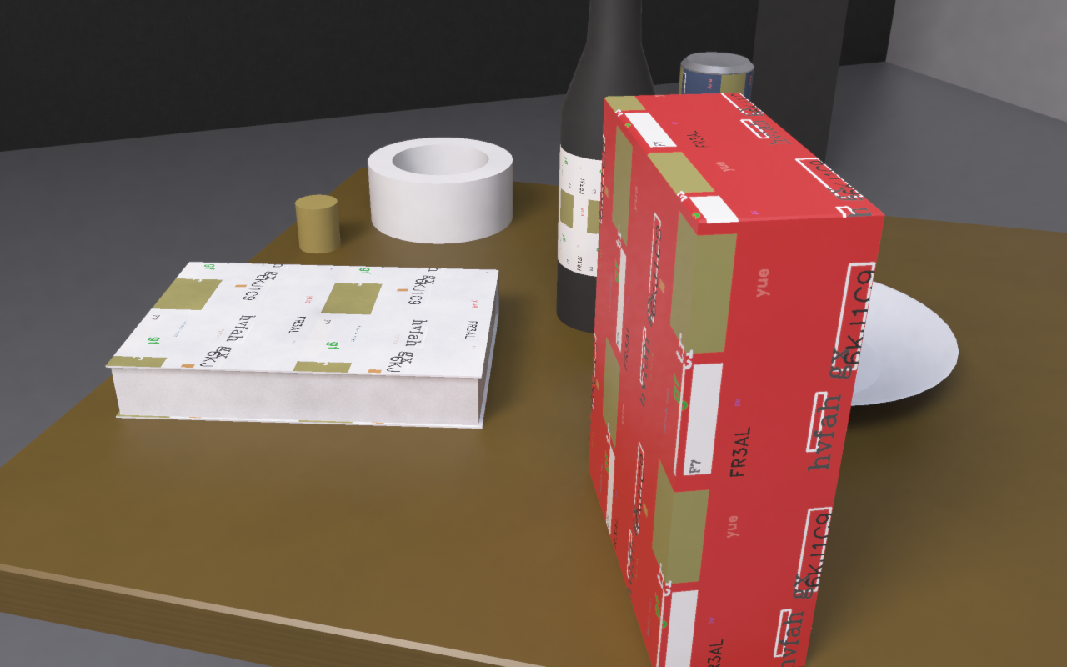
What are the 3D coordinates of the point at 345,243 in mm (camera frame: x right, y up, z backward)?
(-143, 68, -797)

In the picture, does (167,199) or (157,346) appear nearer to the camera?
(157,346)

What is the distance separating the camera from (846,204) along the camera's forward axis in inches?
13.21

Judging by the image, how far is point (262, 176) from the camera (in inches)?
118.14

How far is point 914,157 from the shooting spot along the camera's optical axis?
321.5cm

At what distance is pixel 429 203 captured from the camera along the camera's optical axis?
78.4 cm

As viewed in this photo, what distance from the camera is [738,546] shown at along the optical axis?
0.39 m

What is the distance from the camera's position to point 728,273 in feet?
1.09

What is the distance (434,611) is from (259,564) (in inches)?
3.38

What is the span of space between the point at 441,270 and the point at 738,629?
0.34m

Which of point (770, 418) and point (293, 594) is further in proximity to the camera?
point (293, 594)

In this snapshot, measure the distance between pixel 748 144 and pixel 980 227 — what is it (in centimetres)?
53.0

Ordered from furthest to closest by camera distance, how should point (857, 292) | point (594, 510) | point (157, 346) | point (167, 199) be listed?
1. point (167, 199)
2. point (157, 346)
3. point (594, 510)
4. point (857, 292)

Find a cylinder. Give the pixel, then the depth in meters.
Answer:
(318, 223), 0.769 meters

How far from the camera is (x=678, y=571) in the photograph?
0.39 metres

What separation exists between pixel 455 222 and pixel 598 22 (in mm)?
235

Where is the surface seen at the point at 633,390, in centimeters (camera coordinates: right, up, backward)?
(4.0, -2.3, -42.5)

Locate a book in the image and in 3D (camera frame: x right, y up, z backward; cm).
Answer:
[314,346], at (-12.2, -0.7, -58.4)

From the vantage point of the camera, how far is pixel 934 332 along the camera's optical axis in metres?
0.63
